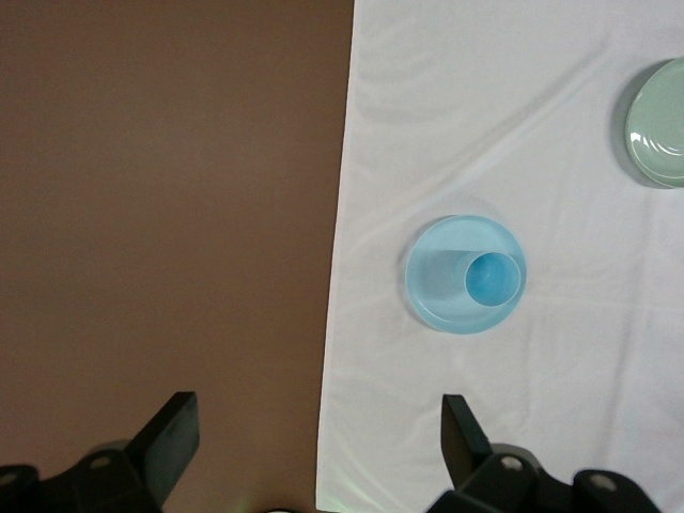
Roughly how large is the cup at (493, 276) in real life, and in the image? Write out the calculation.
True span ~ 7.6 cm
Edge pixels: (493, 252), (493, 306)
Apparent span = 306 - 252 = 54 px
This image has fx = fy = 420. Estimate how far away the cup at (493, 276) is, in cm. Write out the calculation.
Depth = focal length * true span / apparent span = 420 * 7.6 / 54 = 59.1 cm
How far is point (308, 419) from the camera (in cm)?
67.9
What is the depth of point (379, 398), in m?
0.674
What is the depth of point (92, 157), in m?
0.613
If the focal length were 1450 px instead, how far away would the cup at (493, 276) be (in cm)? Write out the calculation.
Depth = focal length * true span / apparent span = 1450 * 7.6 / 54 = 204.1 cm
